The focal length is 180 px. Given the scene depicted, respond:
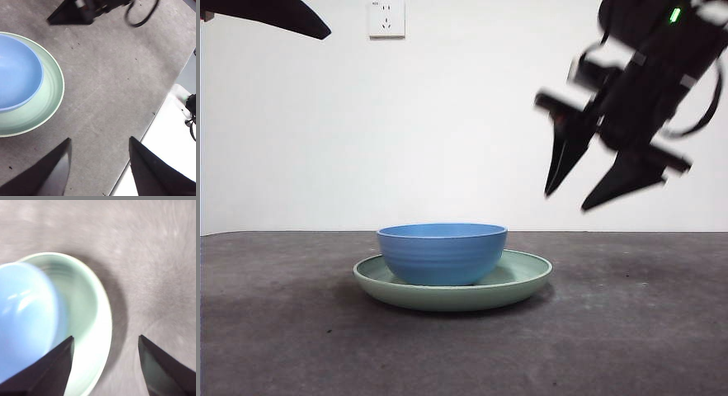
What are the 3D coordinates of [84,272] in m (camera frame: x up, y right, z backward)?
(0.032, -0.017, -0.233)

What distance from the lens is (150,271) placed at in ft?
0.699

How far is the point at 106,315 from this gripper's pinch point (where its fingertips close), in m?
0.079

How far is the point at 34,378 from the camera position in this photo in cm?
7.6

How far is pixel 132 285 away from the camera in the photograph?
21.8 cm

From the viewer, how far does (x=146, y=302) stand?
0.208 meters

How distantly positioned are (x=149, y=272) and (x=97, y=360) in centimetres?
11.5

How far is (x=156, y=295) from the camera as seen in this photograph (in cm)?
20.5

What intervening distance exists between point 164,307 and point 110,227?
128 mm

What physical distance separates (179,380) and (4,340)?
239 millimetres

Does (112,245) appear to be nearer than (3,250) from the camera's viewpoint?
Yes

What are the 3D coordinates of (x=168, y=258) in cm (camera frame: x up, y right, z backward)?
(4.5, 8.0, -20.8)

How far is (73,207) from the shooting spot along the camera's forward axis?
0.277 metres

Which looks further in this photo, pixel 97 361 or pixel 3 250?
pixel 3 250

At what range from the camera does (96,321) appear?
0.224m

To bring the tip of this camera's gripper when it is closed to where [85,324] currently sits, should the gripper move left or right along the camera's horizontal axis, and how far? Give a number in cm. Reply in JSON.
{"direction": "left", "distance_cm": 2.2}

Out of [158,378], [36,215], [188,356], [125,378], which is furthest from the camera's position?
[36,215]

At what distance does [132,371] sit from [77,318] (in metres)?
0.092

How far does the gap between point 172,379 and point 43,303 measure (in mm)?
206

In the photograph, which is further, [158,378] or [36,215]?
[36,215]

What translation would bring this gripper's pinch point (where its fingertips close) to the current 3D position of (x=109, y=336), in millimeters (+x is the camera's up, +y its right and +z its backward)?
(-11, 6, -70)

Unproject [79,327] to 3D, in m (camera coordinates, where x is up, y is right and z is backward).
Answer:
(-0.038, -0.024, -0.236)

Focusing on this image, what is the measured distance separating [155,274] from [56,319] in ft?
0.393

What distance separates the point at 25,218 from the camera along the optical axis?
1.029 feet

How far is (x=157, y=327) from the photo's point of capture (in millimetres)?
198

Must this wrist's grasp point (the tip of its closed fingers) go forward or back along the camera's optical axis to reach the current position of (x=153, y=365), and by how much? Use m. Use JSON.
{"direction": "back", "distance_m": 0.032}

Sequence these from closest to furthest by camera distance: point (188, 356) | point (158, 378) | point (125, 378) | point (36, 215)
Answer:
point (158, 378)
point (188, 356)
point (125, 378)
point (36, 215)
